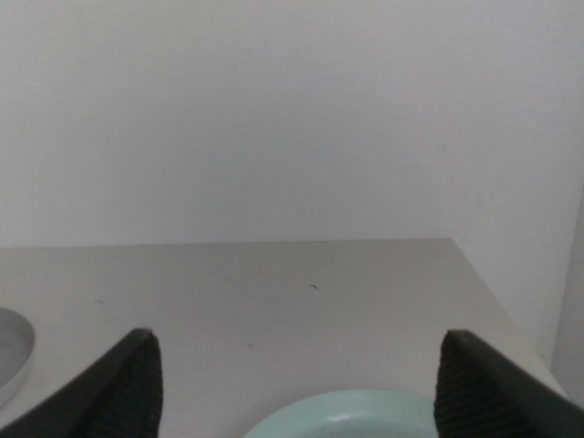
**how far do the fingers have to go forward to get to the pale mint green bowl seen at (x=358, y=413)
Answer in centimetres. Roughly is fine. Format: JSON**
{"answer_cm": 20}

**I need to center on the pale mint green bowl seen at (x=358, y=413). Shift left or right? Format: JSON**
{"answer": "right"}

